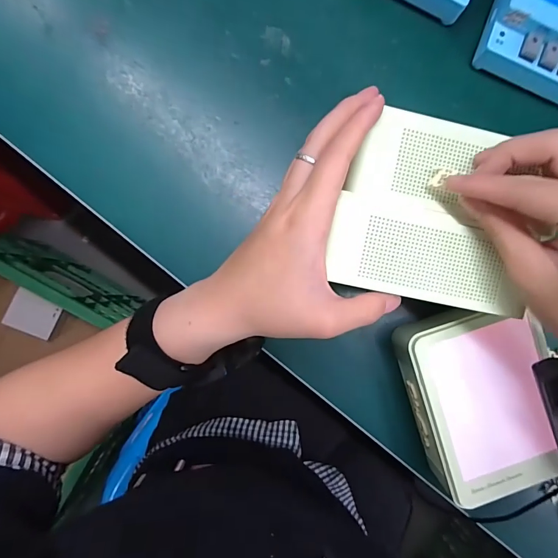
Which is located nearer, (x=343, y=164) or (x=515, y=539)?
(x=343, y=164)

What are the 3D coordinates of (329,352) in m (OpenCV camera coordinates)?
(0.046, 0.065, 0.328)

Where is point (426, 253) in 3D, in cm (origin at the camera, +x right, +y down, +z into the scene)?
(9.0, -1.5, 22.4)

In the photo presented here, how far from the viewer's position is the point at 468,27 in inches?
12.69

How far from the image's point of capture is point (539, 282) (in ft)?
0.59

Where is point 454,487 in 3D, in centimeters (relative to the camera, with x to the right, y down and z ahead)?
(13.3, 15.7, 27.1)

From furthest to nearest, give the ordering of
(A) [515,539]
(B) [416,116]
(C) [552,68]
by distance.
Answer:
(A) [515,539]
(C) [552,68]
(B) [416,116]

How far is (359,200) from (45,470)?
269 mm

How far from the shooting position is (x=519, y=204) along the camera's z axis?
17.6 cm

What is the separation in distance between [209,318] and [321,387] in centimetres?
14.8

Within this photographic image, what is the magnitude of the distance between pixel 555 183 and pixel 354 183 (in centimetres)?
10.1

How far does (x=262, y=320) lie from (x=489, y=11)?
0.33 m

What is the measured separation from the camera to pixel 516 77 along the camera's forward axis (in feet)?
1.02

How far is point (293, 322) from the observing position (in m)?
0.21

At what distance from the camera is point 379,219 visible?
222mm

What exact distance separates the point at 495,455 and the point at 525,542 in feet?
1.93

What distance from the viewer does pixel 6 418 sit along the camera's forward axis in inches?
10.16

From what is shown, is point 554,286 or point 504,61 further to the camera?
point 504,61

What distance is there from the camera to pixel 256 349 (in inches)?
11.47

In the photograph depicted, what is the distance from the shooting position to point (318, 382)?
328 millimetres

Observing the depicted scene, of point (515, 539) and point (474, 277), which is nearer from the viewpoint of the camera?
point (474, 277)

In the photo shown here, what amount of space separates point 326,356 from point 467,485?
5.70 inches

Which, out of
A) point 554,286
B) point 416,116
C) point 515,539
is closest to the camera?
point 554,286
